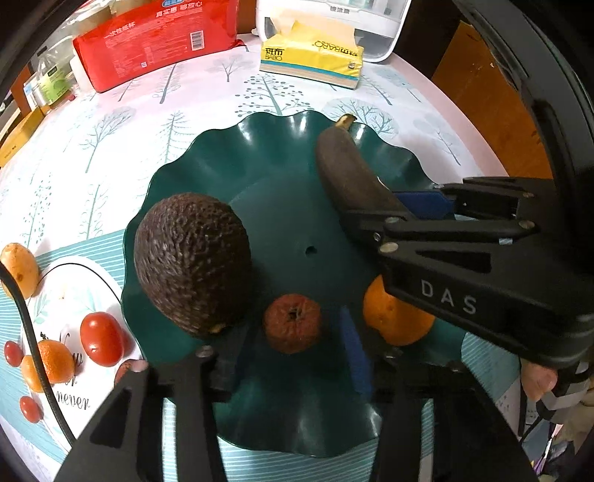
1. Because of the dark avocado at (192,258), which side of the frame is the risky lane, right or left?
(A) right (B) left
B
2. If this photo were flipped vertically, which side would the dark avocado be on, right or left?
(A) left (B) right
A
